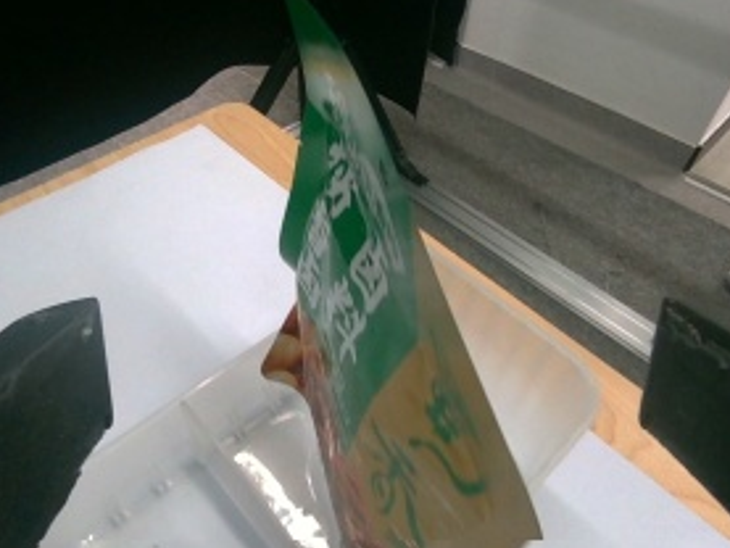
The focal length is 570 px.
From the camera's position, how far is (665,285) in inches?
50.39

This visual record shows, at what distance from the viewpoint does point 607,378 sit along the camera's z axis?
1.249 ft

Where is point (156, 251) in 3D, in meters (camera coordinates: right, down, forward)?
(-0.152, -0.016, 0.409)

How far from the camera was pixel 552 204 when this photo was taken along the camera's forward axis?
1.44m

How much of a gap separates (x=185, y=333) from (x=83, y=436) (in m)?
0.30

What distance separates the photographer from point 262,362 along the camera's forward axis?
11.97 inches

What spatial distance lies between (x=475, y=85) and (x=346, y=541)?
1712 mm

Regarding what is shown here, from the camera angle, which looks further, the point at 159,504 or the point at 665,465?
the point at 665,465

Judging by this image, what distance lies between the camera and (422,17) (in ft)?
4.20

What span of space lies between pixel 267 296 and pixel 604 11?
4.618ft

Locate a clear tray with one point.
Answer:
(175, 496)

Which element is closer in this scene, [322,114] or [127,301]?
[322,114]

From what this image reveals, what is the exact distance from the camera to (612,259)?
1.32m

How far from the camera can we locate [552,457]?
0.23m

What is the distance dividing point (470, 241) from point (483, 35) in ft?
2.46

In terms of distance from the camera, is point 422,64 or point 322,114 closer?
point 322,114

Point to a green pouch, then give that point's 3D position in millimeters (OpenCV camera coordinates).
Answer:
(367, 367), at (0, 28, 173)

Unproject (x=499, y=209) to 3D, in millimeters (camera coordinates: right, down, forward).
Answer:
(322, -156, 1418)

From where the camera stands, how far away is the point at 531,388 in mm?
279
